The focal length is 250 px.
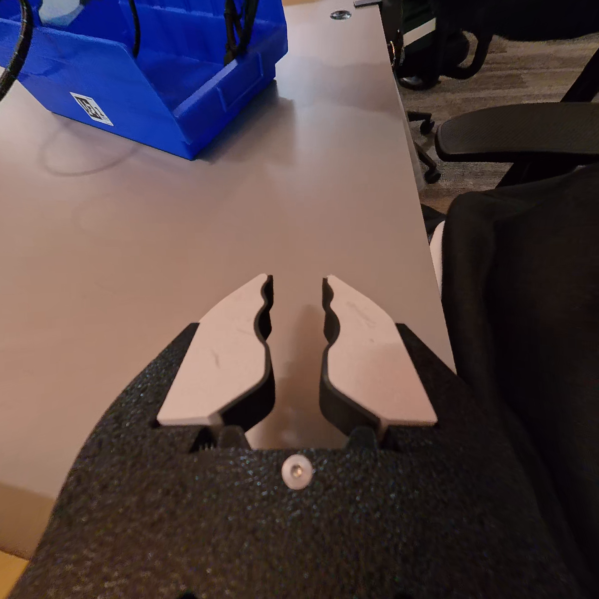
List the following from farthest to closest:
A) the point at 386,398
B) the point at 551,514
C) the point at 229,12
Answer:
1. the point at 229,12
2. the point at 551,514
3. the point at 386,398

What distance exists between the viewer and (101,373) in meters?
0.186

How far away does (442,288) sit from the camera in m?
0.207

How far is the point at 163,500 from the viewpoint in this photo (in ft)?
0.148

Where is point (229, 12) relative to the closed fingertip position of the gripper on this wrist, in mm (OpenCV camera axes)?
(-69, -274, 106)

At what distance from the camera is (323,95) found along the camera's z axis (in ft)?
1.055

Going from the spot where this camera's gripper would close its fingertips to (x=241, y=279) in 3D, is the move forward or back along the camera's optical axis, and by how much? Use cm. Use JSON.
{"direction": "forward", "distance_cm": 7.0}

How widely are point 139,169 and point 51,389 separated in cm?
23.6

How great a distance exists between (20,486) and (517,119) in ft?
1.934

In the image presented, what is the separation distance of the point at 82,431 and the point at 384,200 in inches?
11.83

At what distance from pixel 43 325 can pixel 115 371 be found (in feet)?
0.274

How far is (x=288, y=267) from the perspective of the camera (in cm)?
21.4

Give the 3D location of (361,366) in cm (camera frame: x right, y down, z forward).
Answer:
(1.9, 2.0, 7.6)

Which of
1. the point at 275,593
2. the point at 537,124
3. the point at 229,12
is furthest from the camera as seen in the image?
the point at 537,124

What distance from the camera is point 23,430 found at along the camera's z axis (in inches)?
6.79

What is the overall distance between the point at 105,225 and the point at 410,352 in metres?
0.300

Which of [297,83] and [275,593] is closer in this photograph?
[275,593]

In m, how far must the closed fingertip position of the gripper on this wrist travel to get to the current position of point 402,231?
0.130

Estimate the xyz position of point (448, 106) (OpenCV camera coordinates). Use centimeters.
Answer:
(87.8, -113.9, 148.4)

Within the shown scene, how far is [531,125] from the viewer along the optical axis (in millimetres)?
310

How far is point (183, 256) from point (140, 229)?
61mm

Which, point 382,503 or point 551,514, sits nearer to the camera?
point 382,503

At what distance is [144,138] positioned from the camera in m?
0.291

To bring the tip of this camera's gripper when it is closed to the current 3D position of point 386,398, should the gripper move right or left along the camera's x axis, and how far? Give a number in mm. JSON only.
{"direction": "right", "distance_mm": 23}

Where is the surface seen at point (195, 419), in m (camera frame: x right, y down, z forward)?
(-0.026, 0.030, 0.062)

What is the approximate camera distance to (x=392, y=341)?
8.5cm

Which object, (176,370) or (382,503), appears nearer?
(382,503)
